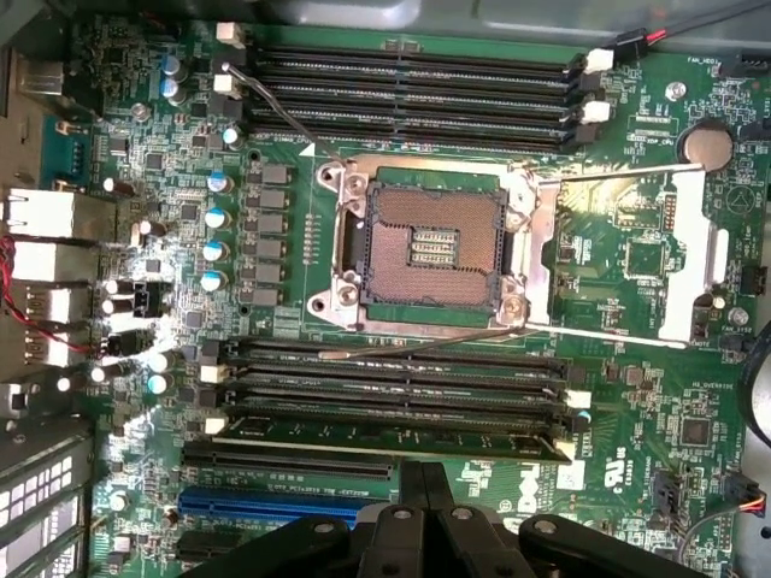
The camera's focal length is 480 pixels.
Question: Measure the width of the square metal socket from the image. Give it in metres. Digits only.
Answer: 0.058

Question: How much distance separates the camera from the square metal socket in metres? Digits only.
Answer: 0.204

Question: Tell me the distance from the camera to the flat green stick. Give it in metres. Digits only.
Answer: 0.200

